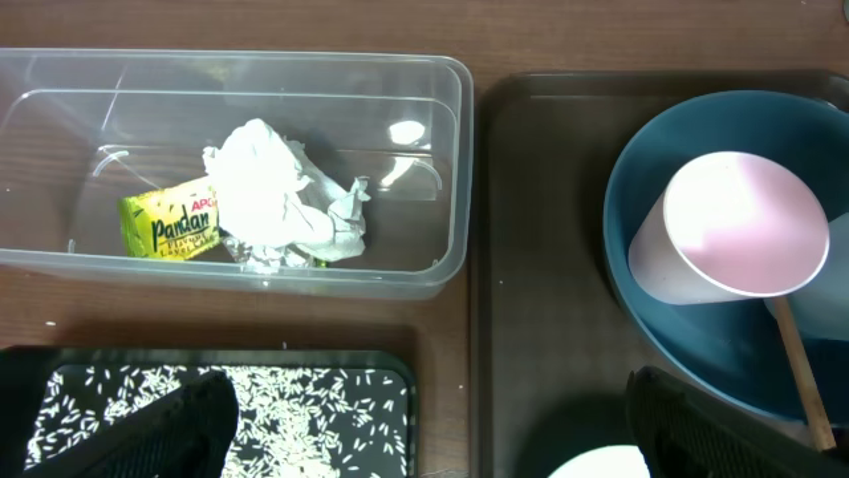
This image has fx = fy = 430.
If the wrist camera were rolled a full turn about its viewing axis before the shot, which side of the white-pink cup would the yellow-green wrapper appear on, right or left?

left

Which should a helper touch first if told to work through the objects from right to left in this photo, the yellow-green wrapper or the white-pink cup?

the white-pink cup

